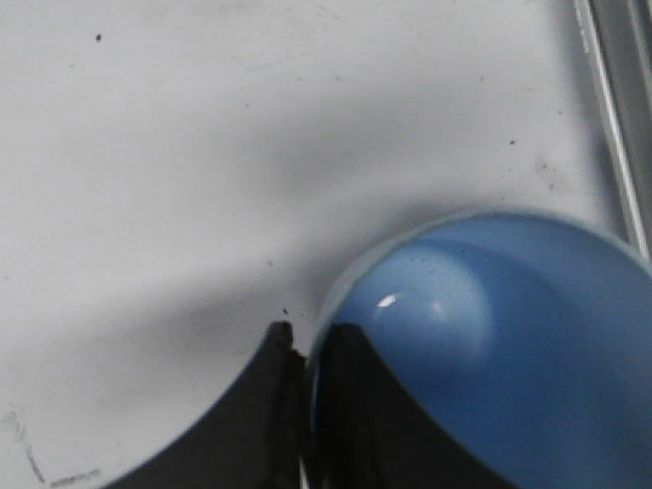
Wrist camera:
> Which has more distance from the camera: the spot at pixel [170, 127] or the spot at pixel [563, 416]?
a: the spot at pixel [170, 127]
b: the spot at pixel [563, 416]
a
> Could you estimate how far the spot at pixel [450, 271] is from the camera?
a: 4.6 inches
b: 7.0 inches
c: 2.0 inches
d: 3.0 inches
b
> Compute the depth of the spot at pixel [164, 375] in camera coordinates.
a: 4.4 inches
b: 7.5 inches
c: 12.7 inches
b
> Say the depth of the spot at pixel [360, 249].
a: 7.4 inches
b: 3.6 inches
a
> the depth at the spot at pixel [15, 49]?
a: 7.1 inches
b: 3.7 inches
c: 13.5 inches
a
